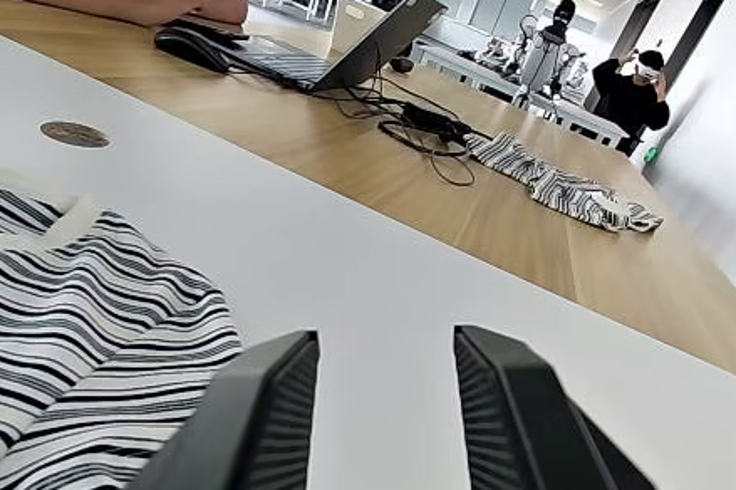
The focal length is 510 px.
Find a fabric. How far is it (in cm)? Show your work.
Location: (572, 195)
Opposite edges: (466, 137), (645, 233)
Size in the image = sqrt((645 - 466)**2 + (233 - 137)**2) = 203 px
Actual size ~ 31.0 cm
Depth = focal length * actual size / size in the image = 510 * 31.0 / 203 = 77.9 cm
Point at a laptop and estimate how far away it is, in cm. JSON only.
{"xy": [307, 72], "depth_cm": 79.4}
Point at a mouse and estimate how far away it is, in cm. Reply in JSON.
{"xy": [185, 44], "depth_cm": 67.2}
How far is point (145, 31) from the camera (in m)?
0.722
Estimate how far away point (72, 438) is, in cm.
16.3
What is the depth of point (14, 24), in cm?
55.5
